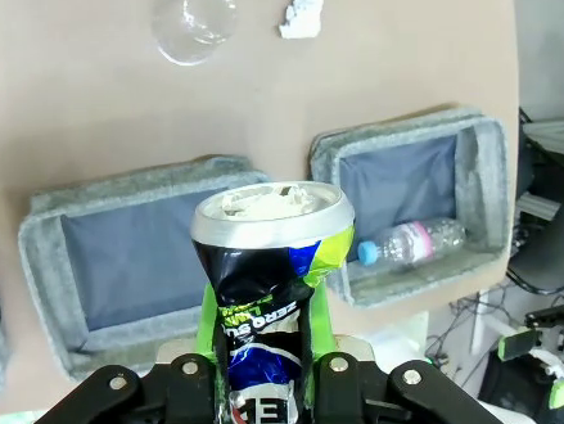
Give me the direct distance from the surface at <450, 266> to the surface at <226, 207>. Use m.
Looks like 0.609 metres.
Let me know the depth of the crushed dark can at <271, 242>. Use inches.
Maybe 4.7 inches.
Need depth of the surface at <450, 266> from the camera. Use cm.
67.1 centimetres, roughly.
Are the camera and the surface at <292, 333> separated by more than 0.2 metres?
no
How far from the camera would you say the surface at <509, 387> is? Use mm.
Maybe 2176 millimetres.
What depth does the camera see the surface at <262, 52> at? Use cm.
Maybe 54.3 centimetres.
